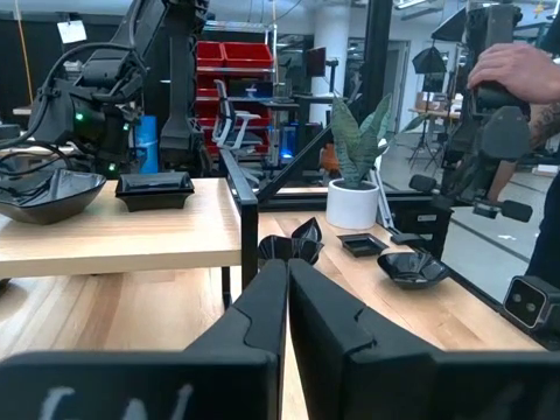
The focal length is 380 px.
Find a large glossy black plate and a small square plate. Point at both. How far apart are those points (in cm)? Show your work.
Large glossy black plate: pixel (412, 268), depth: about 50.7 cm
Small square plate: pixel (361, 244), depth: about 61.4 cm
Difference in the image plane: about 4.6 cm
Depth difference = 61.4 - 50.7 = 10.7 cm
Straight-line distance = sqrt(difference in the image plane^2 + depth difference^2) = sqrt(4.6^2 + 10.7^2) = 11.6 cm
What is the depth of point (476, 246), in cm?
272.5
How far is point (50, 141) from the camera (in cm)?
43.1
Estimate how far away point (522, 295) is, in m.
0.415
